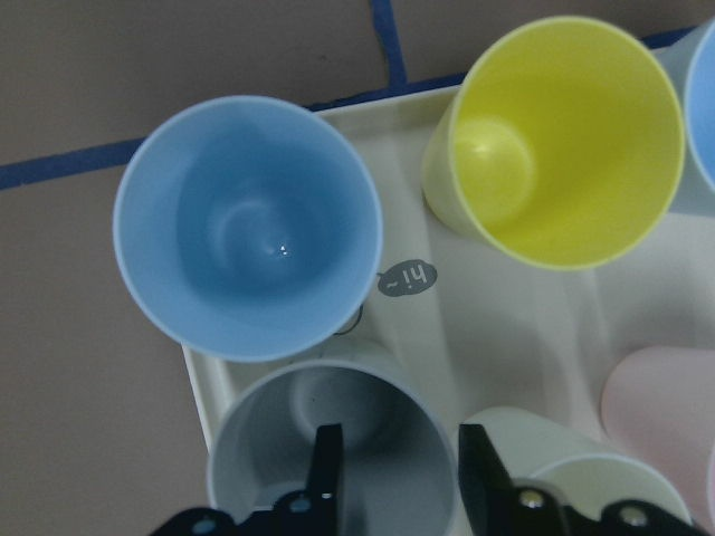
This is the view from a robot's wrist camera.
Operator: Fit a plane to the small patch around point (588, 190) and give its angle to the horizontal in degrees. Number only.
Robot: 78
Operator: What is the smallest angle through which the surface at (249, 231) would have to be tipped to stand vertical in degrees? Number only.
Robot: 83
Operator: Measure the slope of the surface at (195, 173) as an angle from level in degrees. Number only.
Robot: 77
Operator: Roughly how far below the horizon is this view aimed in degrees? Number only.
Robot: 82
